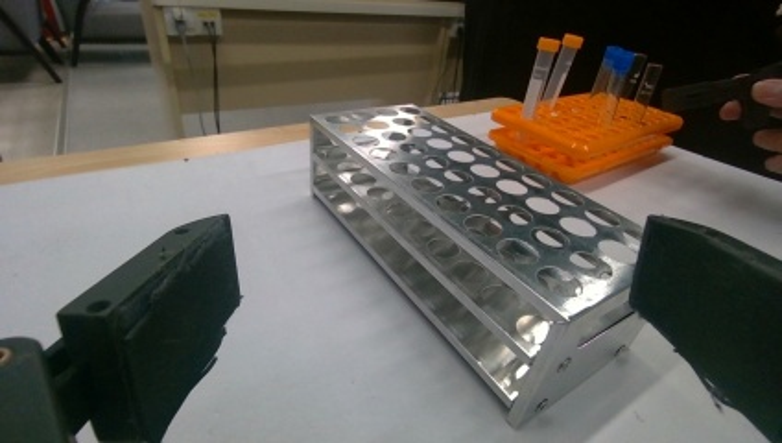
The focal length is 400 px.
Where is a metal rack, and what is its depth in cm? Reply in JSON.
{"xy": [506, 253], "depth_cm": 18.3}
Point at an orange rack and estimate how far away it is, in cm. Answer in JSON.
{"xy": [570, 144], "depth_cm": 39.7}
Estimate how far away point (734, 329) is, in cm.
7.1
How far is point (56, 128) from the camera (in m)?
1.989
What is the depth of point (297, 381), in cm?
20.3
